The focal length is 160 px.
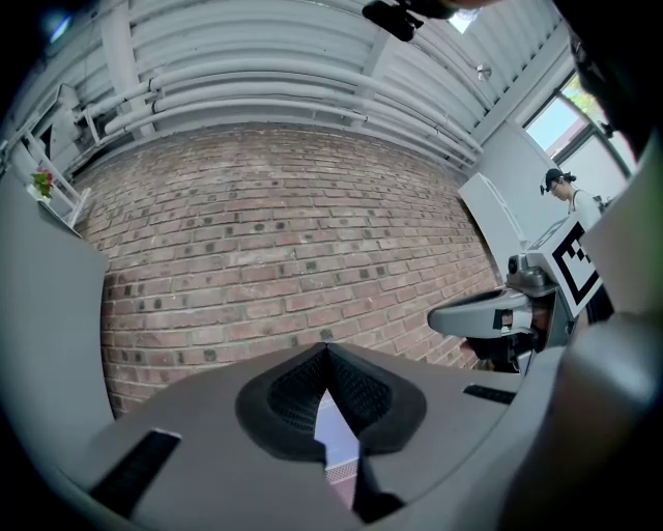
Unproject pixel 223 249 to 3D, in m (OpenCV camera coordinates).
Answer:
(-0.371, -0.060, 0.482)

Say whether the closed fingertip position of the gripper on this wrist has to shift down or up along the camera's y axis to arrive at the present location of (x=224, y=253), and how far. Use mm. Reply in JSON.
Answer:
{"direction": "up", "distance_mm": 99}

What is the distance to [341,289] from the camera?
549 millimetres

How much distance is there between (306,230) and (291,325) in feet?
1.151

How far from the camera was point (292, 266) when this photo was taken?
0.532 m

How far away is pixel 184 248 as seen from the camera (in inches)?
17.34

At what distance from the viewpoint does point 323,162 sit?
79.2cm

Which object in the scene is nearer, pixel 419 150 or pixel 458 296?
pixel 458 296

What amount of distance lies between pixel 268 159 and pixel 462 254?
4.325 ft

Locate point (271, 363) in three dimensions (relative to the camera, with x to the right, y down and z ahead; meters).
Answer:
(-0.032, 0.054, 0.076)

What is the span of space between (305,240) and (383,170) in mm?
805

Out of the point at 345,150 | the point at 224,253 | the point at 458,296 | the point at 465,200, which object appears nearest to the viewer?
the point at 224,253

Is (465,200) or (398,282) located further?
(465,200)

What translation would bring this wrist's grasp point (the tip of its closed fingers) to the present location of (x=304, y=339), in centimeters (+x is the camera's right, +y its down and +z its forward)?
(-8.8, 17.3, 34.6)

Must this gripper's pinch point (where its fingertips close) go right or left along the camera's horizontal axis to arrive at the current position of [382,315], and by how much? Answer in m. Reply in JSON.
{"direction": "right", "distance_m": 0.191}

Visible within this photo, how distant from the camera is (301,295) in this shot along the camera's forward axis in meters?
0.505

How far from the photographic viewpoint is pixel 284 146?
0.766 meters

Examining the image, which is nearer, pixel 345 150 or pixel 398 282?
pixel 398 282

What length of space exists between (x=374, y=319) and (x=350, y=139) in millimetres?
1262

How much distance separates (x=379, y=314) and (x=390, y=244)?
1.081ft

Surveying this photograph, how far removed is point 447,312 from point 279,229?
0.563 m

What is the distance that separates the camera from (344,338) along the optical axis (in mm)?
490

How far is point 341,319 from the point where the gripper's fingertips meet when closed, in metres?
0.422

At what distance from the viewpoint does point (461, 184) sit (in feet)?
4.751

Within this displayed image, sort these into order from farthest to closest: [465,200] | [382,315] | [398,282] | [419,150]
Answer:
[419,150] → [465,200] → [398,282] → [382,315]

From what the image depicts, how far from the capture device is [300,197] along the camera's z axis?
2.138ft

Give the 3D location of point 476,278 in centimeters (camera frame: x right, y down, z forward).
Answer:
(99.3, 8.0, 83.4)
